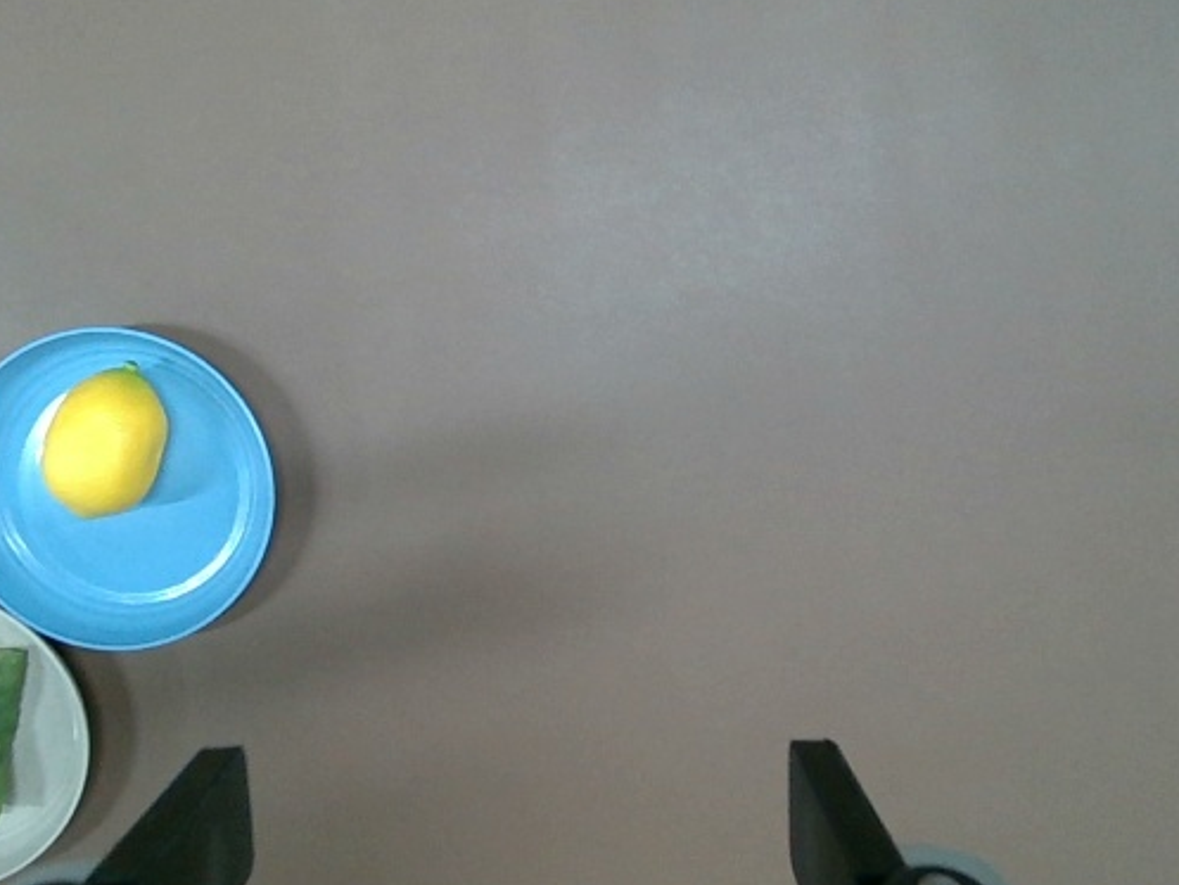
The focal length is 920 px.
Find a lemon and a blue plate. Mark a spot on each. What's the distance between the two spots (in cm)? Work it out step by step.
Lemon: at (105, 442), depth ≈ 50.4 cm
Blue plate: at (141, 577), depth ≈ 56.0 cm
Gap in the image plane ≈ 8.5 cm
Depth gap = 56.0 - 50.4 = 5.6 cm
Straight-line distance = √(gap in the image plane² + depth gap²) = √(8.5² + 5.6²) = 10.2 cm
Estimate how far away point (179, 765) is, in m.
0.58
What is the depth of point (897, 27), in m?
0.55
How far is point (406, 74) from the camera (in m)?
0.55
